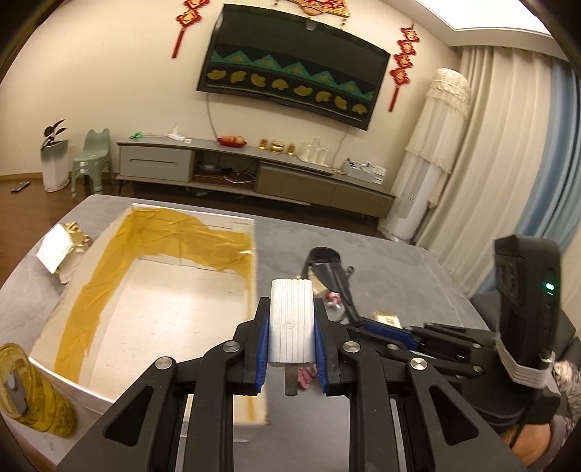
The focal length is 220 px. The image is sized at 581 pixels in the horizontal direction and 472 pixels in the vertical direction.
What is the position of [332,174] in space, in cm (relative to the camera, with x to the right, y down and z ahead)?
(31.2, -53.6, 158.9)

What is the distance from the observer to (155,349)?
0.793ft

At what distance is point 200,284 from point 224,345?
321mm

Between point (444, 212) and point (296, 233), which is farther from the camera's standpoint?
point (444, 212)

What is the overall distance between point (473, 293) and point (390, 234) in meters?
0.967

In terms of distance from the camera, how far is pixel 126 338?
0.763 ft

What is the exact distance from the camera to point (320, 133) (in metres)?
1.715

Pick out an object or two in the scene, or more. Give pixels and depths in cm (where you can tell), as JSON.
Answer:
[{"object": "yellow translucent container", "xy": [29, 396]}, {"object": "white ribbed rectangular block", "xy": [291, 320], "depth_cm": 9.6}]

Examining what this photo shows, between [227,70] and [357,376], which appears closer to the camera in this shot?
[357,376]

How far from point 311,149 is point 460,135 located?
1378 mm

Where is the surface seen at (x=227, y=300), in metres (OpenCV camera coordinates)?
(-0.106, 0.092, 0.360)

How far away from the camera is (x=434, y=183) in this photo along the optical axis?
64.20 inches

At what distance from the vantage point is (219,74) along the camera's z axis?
3.983 ft

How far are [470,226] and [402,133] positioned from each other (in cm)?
108.4

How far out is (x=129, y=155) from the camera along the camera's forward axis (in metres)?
1.213

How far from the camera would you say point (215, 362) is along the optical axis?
0.222ft

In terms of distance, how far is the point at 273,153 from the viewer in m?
1.632

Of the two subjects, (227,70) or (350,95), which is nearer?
(227,70)
